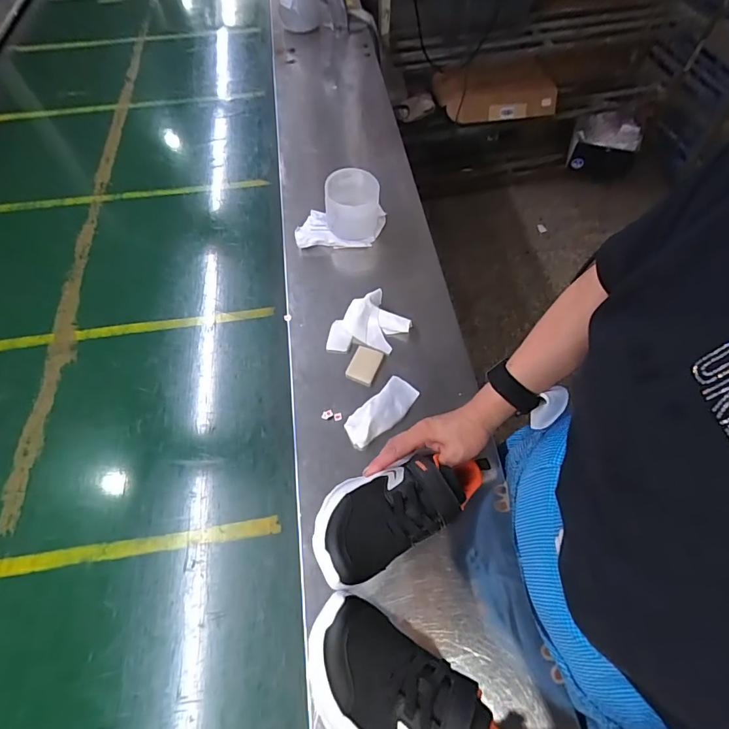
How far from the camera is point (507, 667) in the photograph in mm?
454

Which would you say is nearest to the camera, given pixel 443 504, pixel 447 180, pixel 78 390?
pixel 443 504

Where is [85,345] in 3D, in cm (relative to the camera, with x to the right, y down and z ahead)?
(-44.6, -3.1, 69.5)

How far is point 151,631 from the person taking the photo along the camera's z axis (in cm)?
49.3

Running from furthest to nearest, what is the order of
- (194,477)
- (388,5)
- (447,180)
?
1. (447,180)
2. (388,5)
3. (194,477)

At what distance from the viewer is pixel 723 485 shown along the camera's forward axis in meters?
0.202

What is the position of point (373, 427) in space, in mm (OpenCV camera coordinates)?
(13, 84, 579)

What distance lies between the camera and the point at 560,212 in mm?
1726

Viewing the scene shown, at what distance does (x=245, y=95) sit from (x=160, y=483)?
96.2 cm

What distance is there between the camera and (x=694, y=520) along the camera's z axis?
209 mm

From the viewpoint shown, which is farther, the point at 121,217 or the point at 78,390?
the point at 121,217

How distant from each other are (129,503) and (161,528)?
0.059 meters

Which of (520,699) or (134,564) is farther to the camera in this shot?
(134,564)

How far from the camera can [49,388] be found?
65.5cm

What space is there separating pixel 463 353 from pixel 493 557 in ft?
0.947

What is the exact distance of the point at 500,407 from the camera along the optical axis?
45.4cm

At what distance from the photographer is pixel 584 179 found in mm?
1746

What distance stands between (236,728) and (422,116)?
1.684 m

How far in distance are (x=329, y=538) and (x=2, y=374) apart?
618 millimetres

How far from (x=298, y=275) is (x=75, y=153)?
102.9 centimetres

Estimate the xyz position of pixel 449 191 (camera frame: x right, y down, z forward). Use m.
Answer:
(0.358, -0.728, 1.821)

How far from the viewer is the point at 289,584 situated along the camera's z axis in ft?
1.699

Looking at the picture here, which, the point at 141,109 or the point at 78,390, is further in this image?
the point at 141,109
